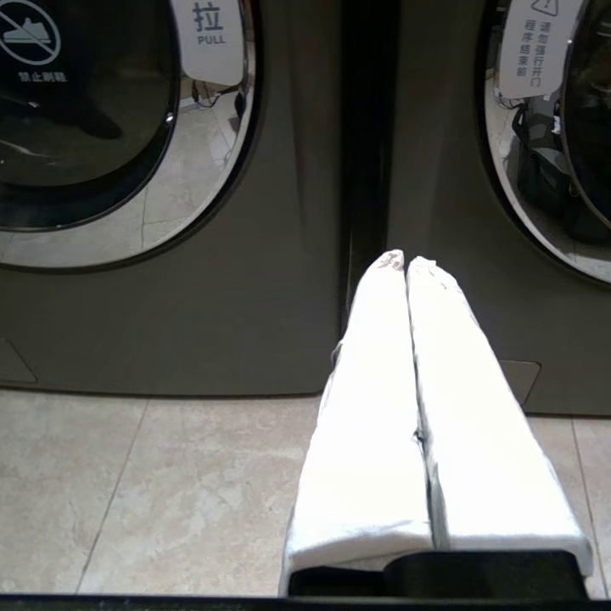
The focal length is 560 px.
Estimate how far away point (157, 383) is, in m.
0.832
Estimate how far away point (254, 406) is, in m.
0.867
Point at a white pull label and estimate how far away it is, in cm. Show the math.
Pixel: (525, 30)
Edges: (502, 38), (566, 54)
Apparent size = √((566 - 502)² + (54 - 38)²) = 66 px
Physical size ≈ 5.2 cm
Depth = focal length · physical size / apparent size = 560 · 5.2 / 66 = 44.1 cm
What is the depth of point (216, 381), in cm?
82.5
